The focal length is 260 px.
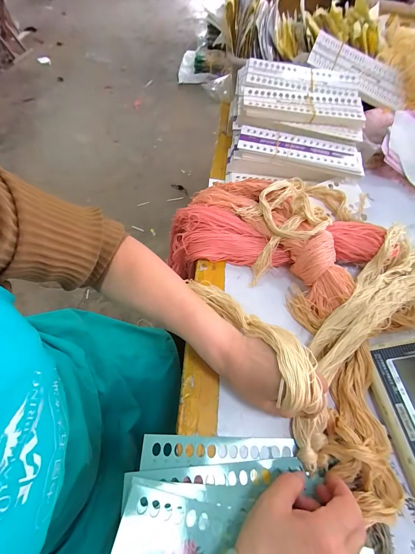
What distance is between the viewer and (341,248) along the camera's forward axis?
0.435m

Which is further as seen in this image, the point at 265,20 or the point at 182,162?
the point at 182,162

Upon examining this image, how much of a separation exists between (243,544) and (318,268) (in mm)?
325

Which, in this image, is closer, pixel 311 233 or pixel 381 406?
pixel 381 406

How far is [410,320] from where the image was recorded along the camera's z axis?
0.401 meters

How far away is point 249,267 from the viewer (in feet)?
1.492

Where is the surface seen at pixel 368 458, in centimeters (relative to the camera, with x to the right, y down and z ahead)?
(16.9, 19.1, 27.5)

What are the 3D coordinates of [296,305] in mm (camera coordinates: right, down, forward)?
(138, 45, 409)

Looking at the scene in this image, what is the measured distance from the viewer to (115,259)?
307 mm

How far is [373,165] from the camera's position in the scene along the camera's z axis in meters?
0.634

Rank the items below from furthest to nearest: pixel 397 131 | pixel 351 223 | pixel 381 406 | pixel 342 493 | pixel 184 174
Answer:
pixel 184 174, pixel 397 131, pixel 351 223, pixel 381 406, pixel 342 493

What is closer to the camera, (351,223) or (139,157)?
(351,223)

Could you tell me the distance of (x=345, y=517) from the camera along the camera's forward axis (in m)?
0.238

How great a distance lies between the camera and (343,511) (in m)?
0.241

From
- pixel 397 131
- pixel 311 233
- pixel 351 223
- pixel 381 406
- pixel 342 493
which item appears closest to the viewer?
pixel 342 493

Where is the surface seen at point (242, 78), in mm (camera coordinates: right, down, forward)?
(81, -456, 603)

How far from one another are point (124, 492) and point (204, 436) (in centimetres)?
10.0

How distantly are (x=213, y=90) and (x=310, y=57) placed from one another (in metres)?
0.298

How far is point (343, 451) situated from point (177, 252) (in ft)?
1.222

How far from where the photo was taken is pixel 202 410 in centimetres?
33.4

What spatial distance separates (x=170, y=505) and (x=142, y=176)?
155.0cm

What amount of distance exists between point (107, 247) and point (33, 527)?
261 millimetres

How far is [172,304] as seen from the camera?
31.7 cm
